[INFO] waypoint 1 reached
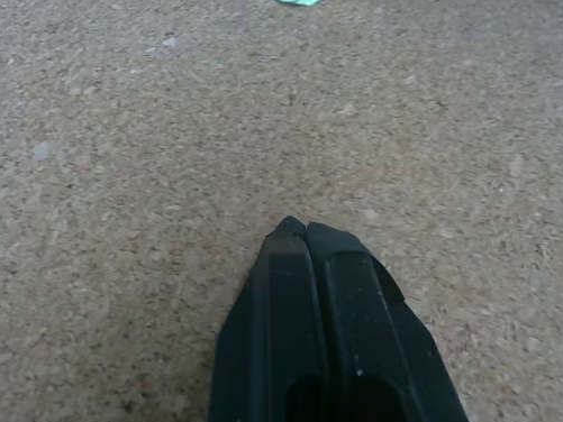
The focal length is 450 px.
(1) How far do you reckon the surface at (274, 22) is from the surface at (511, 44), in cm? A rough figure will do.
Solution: 8
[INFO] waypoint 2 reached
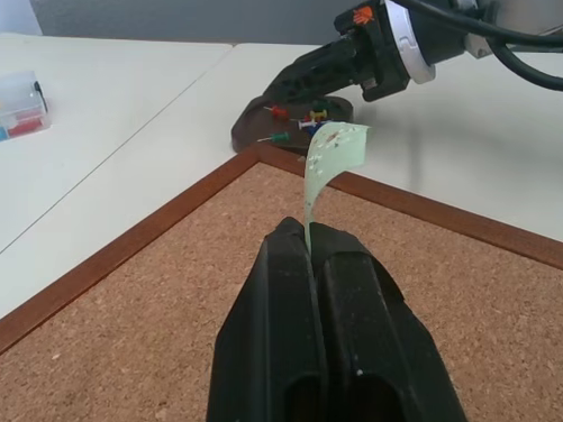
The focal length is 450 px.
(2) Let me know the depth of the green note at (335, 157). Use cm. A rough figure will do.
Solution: 11
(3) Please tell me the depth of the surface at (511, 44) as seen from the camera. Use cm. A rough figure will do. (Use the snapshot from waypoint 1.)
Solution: 15
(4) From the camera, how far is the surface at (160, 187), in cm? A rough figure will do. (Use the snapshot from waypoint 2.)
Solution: 31
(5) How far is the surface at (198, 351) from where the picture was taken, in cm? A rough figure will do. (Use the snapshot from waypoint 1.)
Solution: 9
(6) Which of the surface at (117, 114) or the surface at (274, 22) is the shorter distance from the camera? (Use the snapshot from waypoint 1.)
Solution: surface at (117, 114)
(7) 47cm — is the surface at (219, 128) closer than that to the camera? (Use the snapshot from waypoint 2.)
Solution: Yes.
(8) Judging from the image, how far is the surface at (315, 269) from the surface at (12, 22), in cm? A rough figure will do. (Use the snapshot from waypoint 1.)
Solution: 13
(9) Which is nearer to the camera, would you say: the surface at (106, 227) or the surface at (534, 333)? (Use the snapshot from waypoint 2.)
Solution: surface at (534, 333)
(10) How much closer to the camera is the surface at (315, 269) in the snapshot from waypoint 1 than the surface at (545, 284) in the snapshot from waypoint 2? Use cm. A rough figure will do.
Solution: 13
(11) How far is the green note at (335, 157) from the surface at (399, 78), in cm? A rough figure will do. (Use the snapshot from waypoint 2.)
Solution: 19
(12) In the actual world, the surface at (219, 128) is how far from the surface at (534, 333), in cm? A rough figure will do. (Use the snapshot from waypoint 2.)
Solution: 27
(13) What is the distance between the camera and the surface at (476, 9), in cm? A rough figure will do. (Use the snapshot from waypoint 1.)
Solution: 16
